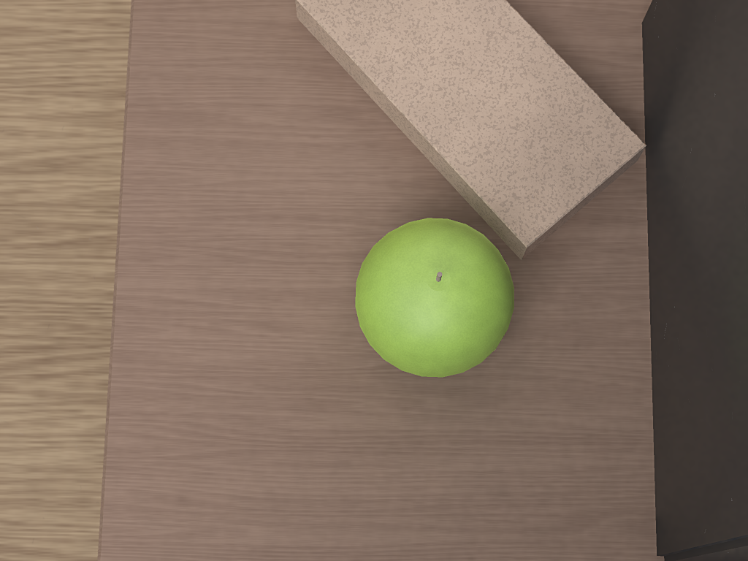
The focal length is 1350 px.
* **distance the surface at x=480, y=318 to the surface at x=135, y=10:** 11.3 inches.
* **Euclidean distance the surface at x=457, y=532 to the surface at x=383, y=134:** 9.0 inches.
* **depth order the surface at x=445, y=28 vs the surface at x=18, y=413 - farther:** The surface at x=18, y=413.
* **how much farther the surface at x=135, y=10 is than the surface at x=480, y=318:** 4.5 inches.
